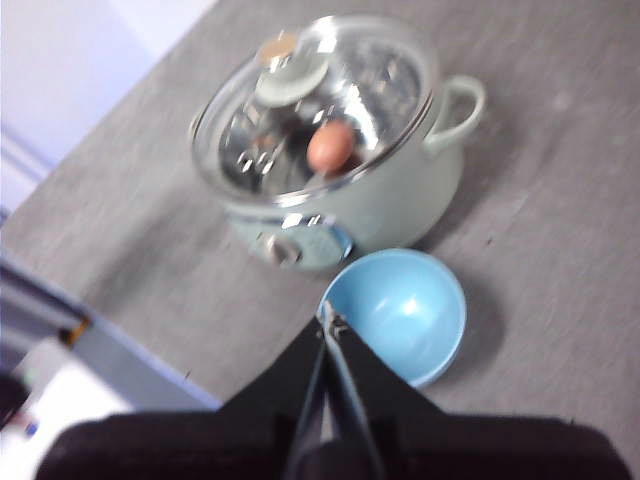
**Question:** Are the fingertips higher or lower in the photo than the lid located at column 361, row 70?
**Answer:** lower

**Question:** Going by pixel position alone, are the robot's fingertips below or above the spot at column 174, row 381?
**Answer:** above

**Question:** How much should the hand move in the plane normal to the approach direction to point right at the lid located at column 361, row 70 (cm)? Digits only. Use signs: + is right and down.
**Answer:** +3.5, -6.6

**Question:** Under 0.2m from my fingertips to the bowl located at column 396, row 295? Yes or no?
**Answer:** no

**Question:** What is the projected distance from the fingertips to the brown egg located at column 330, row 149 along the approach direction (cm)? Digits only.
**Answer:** 33.4

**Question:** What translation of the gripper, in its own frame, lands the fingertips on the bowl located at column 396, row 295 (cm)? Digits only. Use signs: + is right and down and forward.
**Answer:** +6.2, +12.2, +24.3

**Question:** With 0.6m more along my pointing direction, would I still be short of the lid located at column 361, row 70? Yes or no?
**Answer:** no

